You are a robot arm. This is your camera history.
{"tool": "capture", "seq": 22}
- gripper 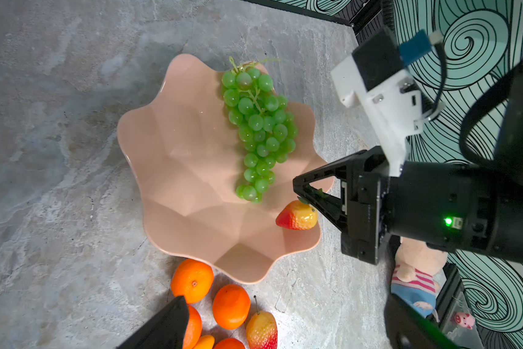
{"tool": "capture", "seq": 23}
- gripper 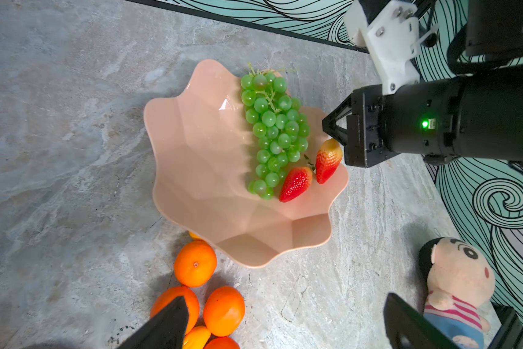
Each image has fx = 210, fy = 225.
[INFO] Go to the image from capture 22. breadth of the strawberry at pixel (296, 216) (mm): 39
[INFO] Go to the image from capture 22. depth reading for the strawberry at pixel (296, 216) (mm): 222
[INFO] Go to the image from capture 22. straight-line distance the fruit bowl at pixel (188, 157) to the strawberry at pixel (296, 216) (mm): 150
